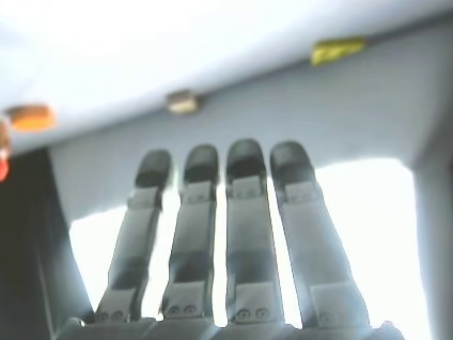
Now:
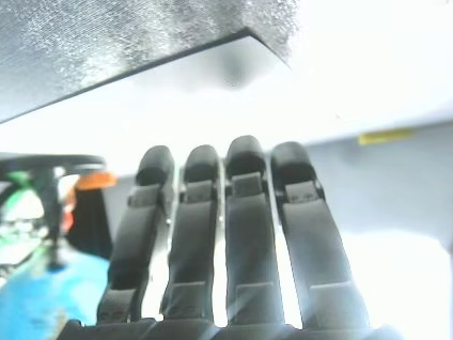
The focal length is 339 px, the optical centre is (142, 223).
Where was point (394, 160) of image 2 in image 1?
[351, 78]
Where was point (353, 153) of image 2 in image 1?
[309, 75]
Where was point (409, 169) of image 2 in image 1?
[366, 85]
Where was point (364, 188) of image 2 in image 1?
[323, 112]
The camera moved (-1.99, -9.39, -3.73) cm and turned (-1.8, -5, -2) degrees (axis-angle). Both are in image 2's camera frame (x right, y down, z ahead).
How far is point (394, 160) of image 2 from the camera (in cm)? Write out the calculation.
Same point in image 1: (351, 78)
Lens distortion: too large to triangulate
Depth ≈ 38.2 cm
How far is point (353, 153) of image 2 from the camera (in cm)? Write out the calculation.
Same point in image 1: (309, 75)
Lens distortion: too large to triangulate
Depth ≈ 40.3 cm
